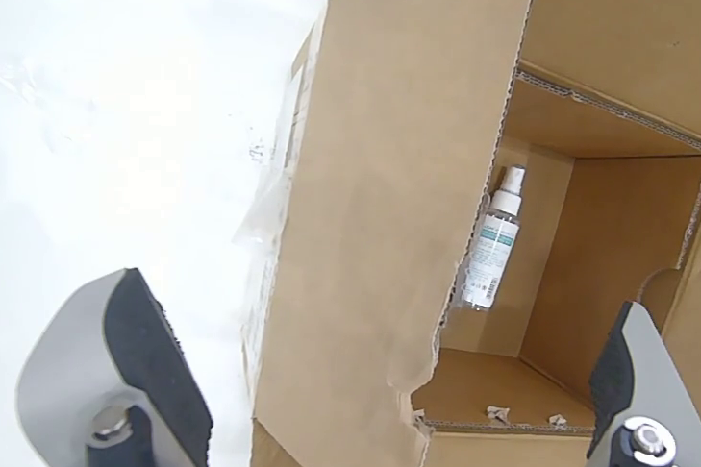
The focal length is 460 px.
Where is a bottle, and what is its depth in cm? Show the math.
Pixel: (498, 228)
Edges: (470, 308), (520, 165)
Size in the image = sqrt((520 - 470)**2 + (308 - 165)**2) = 151 px
True size ~ 14.2 cm
Depth = focal length * true size / size in the image = 460 * 14.2 / 151 = 43.3 cm
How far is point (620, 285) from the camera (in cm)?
40.9
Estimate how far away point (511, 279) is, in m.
0.492
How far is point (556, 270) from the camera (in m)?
0.487
